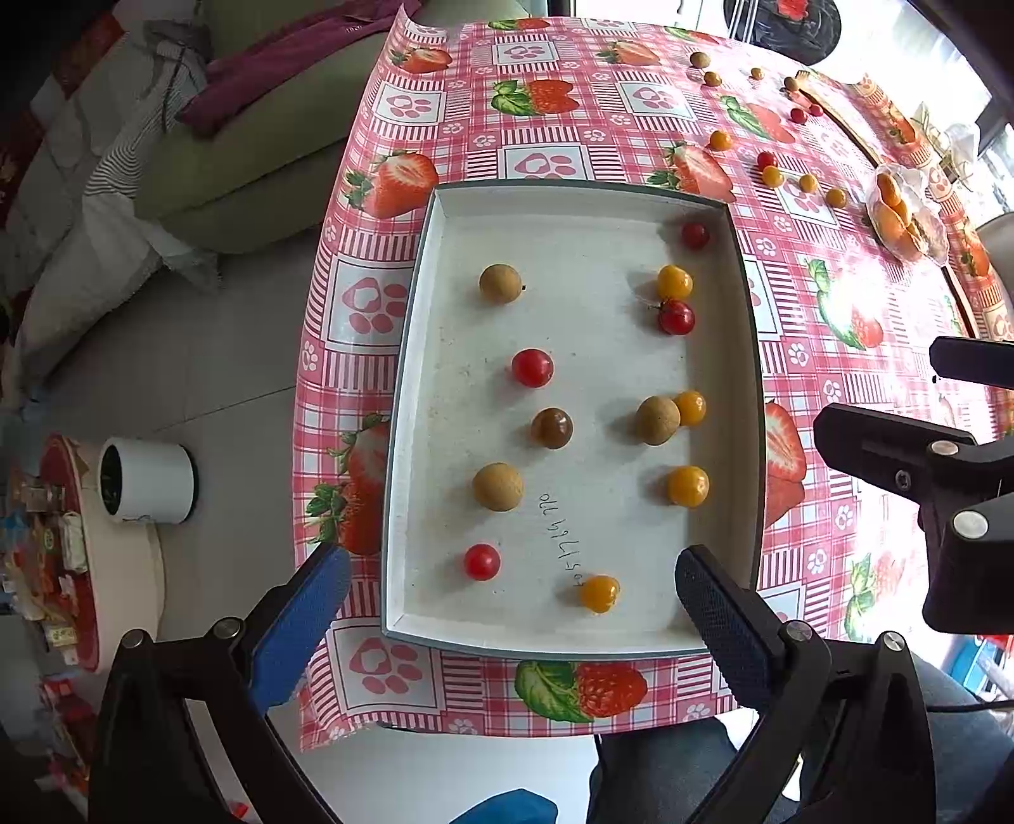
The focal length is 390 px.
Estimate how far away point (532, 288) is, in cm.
24.7
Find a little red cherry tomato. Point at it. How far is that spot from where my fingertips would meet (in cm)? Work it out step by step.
Where the fingertips would meet: pixel (510, 534), depth ~ 13.1 cm
Little red cherry tomato: pixel (530, 367), depth ~ 21.9 cm
Forward = object depth - fingertip depth = 21.9 - 13.1 = 8.8 cm
Right of the fingertips ~ 1.1 cm
Down from the fingertips ~ -7.1 cm
Distance = sqrt(forward**2 + right**2 + down**2) = sqrt(8.8**2 + 1.1**2 + (-7.1)**2) = 11.4 cm
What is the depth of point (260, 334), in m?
0.903
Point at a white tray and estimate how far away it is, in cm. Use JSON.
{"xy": [586, 247], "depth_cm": 24.9}
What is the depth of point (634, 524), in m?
0.219
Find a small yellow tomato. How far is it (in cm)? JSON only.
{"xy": [688, 485], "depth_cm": 20.1}
